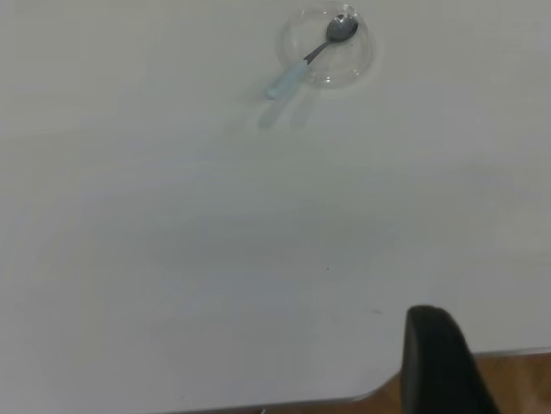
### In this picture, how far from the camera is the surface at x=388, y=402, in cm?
About 133 cm from the camera.

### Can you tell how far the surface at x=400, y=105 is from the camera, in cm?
That's 55 cm.

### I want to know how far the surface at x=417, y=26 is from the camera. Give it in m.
The surface at x=417, y=26 sits about 0.59 m away.

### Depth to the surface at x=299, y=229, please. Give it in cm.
Roughly 49 cm.

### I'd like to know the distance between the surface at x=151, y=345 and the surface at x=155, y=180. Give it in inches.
I get 5 in.

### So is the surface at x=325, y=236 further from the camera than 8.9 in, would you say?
yes

